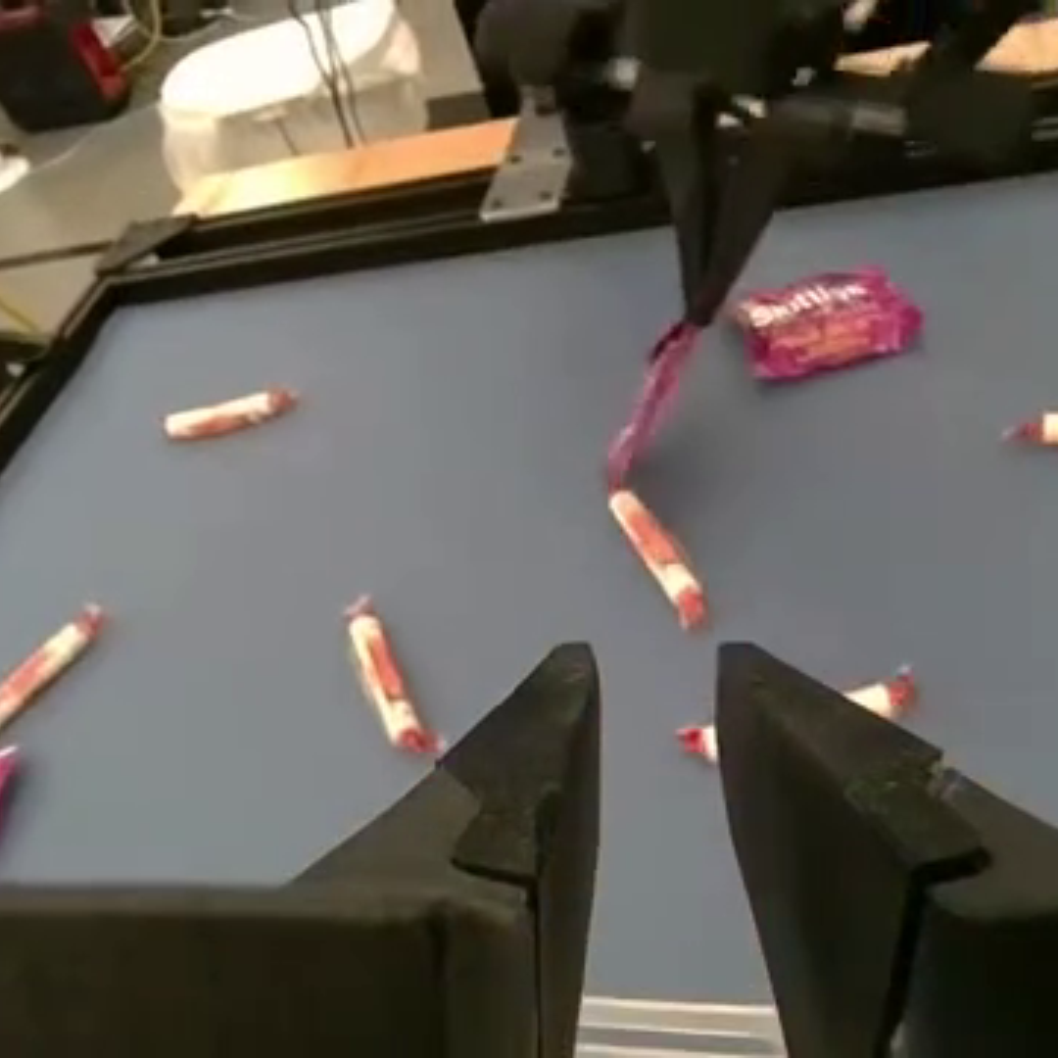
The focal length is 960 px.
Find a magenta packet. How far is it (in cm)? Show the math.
Location: (833, 321)
Edges: (749, 342), (908, 300)
Size in pixels = √((908 − 749)² + (342 − 300)²) = 164 px
True size ≈ 7.7 cm
Distance from the camera = focal length × true size / size in pixels = 960 × 7.7 / 164 = 45.1 cm
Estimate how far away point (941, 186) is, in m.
0.51
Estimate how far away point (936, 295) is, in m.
0.46
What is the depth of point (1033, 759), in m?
0.30
